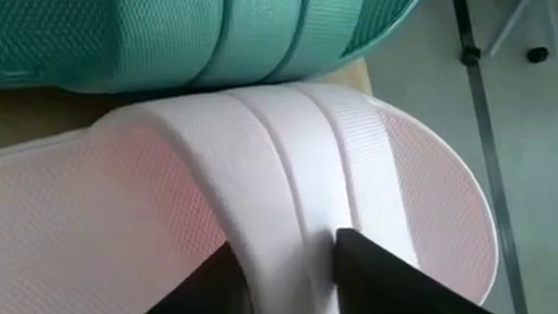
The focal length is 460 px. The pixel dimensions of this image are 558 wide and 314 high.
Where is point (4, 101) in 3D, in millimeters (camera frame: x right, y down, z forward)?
(-81, -16, 131)

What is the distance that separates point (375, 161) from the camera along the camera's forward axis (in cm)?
12.5

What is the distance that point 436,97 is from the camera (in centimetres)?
167.9

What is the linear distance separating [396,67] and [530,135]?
2.447ft

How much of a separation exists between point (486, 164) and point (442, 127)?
0.869ft

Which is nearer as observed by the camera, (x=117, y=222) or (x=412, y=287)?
(x=412, y=287)

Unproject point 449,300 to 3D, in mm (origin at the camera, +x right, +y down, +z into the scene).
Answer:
(26, 22, 72)

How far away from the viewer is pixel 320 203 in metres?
0.109

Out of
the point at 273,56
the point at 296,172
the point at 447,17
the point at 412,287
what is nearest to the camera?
the point at 412,287

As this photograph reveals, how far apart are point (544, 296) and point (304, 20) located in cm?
217.6

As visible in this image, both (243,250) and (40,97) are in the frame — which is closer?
(243,250)

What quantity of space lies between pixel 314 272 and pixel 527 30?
2187 millimetres

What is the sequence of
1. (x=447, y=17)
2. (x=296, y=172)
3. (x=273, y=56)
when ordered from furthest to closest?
1. (x=447, y=17)
2. (x=273, y=56)
3. (x=296, y=172)

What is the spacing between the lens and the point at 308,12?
5.01 inches

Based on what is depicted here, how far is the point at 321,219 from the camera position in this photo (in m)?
0.108

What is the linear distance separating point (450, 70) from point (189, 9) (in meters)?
1.752

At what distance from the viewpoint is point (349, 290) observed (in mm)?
91

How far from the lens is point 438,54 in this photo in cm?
169.4

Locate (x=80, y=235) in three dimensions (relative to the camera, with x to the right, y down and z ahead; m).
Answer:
(-0.057, 0.022, 0.128)

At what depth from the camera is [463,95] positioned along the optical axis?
1.748 m

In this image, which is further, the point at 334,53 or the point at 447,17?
the point at 447,17

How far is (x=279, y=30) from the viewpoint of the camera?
4.97 inches

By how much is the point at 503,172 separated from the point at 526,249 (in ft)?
1.086
